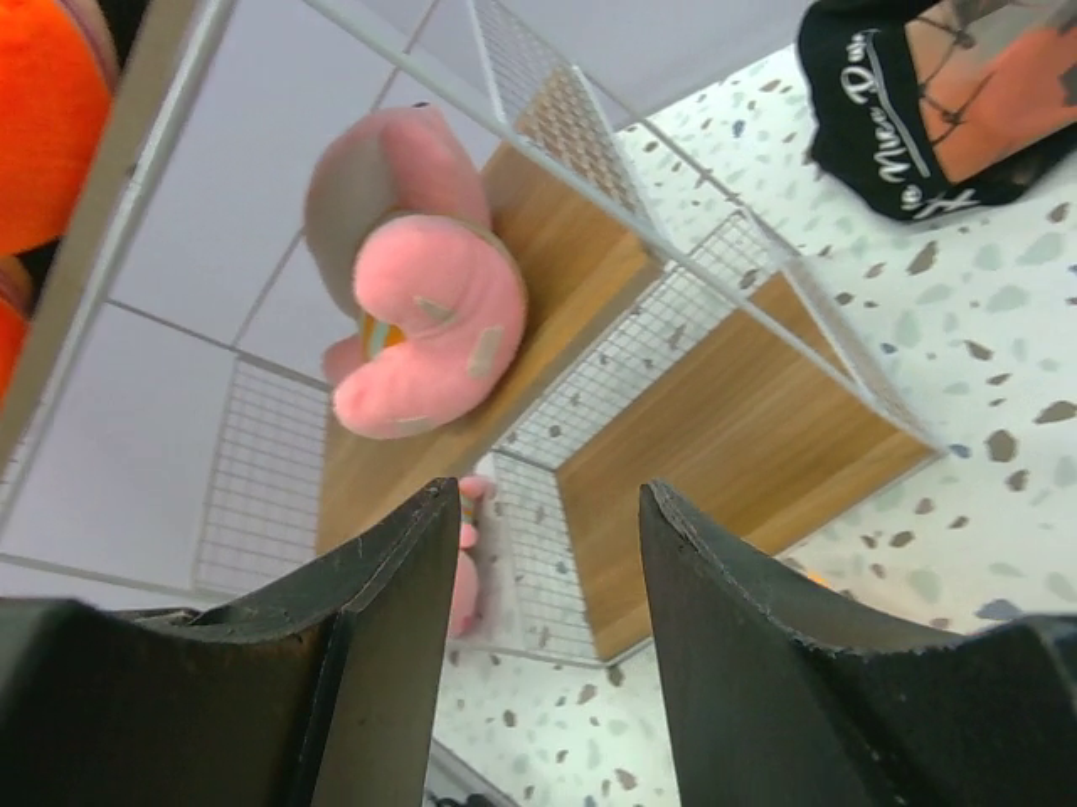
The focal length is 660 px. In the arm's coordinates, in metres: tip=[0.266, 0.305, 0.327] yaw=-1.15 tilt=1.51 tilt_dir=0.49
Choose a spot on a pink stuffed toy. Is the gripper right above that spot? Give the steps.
Pink stuffed toy: at (409, 256)
Where the gripper would land: (1047, 685)
Offset right in the image ≈ -0.047 m
Offset up in the image ≈ 0.102 m
Image right, in the arm's axes = (cos(yaw), sin(yaw)) = (cos(-1.15), sin(-1.15)) = (0.408, -0.913)
Image up, in the arm's axes = (-sin(yaw), cos(yaw)) = (0.913, 0.408)
Move = offset right × image right + offset up × image up = -0.047 × (0.408, -0.913) + 0.102 × (0.913, 0.408) = (0.074, 0.085) m
Goal = tip + move = (0.266, 0.305) + (0.074, 0.085) = (0.340, 0.390) m
Length of the move = √(0.074² + 0.085²) = 0.113 m
Lined up (within 0.02 m)? 0.113 ≥ 0.02, so no
